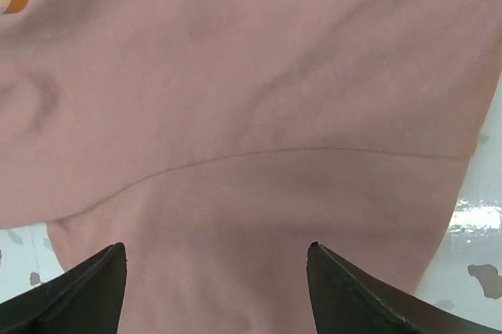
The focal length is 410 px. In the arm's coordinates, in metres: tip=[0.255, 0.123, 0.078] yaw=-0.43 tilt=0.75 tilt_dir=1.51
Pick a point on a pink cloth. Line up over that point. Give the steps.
Pink cloth: at (214, 108)
Where the gripper would land: (258, 216)
Error right in the image ≈ -0.022 m
Error up in the image ≈ 0.054 m
Image right, in the arm's axes = (cos(yaw), sin(yaw)) = (cos(-0.43), sin(-0.43)) = (0.909, -0.417)
Image up, in the arm's axes = (-sin(yaw), cos(yaw)) = (0.417, 0.909)
Move = error right × image right + error up × image up = -0.022 × (0.909, -0.417) + 0.054 × (0.417, 0.909) = (0.003, 0.058) m
New position = tip + move = (0.255, 0.123) + (0.003, 0.058) = (0.258, 0.181) m
Distance to move = √(0.003² + 0.058²) = 0.058 m
Lined up before moving (within 0.02 m)? 0.058 ≥ 0.02, so no
